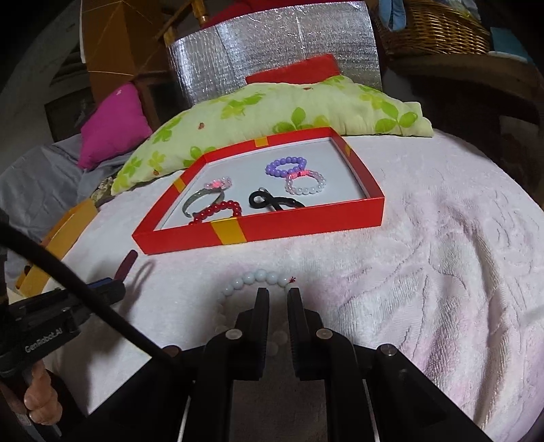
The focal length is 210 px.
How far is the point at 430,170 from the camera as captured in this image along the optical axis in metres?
0.239

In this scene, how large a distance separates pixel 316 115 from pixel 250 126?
5.58 inches

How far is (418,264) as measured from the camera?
133mm

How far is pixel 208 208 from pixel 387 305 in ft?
0.691

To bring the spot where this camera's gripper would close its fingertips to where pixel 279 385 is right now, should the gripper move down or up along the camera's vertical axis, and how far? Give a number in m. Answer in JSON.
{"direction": "down", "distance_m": 0.047}

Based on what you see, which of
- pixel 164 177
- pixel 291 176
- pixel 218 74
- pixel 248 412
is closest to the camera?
pixel 248 412

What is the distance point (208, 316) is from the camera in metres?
0.143

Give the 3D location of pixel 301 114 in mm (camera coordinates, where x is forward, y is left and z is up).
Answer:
(371, -53, 254)

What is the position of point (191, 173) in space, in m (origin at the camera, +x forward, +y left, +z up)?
(0.350, 0.154, 0.121)

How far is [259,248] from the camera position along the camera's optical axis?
0.185m

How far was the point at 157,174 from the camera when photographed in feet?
1.553

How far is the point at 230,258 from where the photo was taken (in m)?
0.184

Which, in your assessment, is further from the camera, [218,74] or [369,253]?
[218,74]

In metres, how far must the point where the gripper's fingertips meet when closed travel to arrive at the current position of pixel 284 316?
0.015

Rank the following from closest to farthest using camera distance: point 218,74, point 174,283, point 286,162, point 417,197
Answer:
point 174,283 → point 417,197 → point 286,162 → point 218,74

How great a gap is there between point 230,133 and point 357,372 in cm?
46.3

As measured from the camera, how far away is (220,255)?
0.189m

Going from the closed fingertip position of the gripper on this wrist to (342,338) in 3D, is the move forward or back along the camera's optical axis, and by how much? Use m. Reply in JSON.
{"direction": "back", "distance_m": 0.058}

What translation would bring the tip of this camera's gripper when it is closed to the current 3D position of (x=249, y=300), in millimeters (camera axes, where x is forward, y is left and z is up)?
(18, 20, -8)

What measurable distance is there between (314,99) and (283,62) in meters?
0.623

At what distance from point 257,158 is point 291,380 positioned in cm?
34.0

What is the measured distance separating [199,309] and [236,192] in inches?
6.67

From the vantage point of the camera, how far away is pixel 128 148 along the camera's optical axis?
2.152 ft

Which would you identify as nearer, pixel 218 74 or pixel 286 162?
pixel 286 162

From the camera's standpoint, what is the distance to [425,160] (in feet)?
0.865

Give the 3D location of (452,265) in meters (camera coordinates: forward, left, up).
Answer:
(0.120, -0.141, -0.021)

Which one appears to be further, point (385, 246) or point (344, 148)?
point (344, 148)
